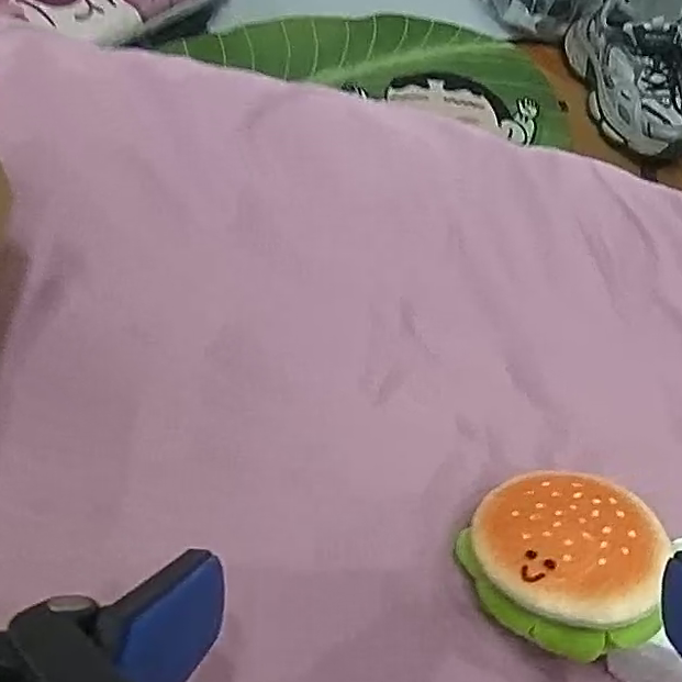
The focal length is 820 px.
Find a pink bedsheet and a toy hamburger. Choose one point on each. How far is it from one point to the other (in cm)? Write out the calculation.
Pink bedsheet: at (280, 326), depth ≈ 25.4 cm
Toy hamburger: at (561, 555), depth ≈ 20.8 cm
Difference across the image ≈ 10.3 cm
Depth difference = 25.4 - 20.8 = 4.6 cm
Straight-line distance = √(difference across the image² + depth difference²) = √(10.3² + 4.6²) = 11.3 cm
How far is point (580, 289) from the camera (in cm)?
28.8
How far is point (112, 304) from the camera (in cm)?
24.2
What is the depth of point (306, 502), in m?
0.230
